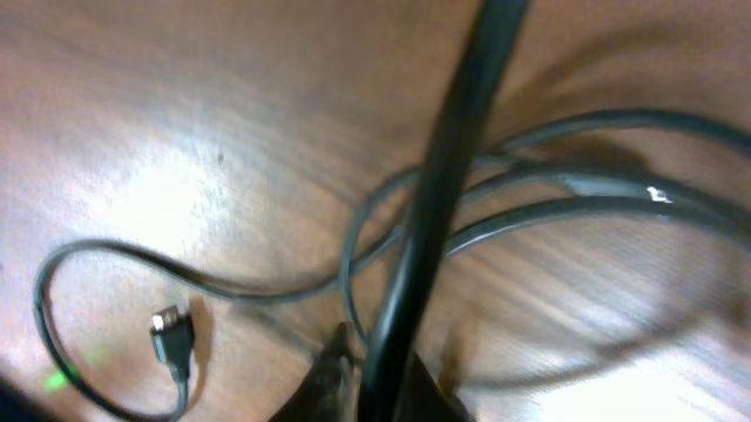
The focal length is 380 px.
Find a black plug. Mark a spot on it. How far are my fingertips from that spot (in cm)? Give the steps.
Where the fingertips would meet: at (371, 349), depth: about 9.5 cm
Black plug: at (173, 338), depth: about 23.5 cm
Ahead = object depth - fingertip depth = 23.5 - 9.5 = 14.0 cm
Right of the fingertips: about -12.4 cm
Down from the fingertips: about 4.5 cm
Straight-line distance = sqrt(ahead^2 + right^2 + down^2) = sqrt(14.0^2 + (-12.4)^2 + 4.5^2) = 19.2 cm
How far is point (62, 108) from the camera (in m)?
0.223
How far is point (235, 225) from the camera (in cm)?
20.6
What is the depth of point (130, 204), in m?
0.228
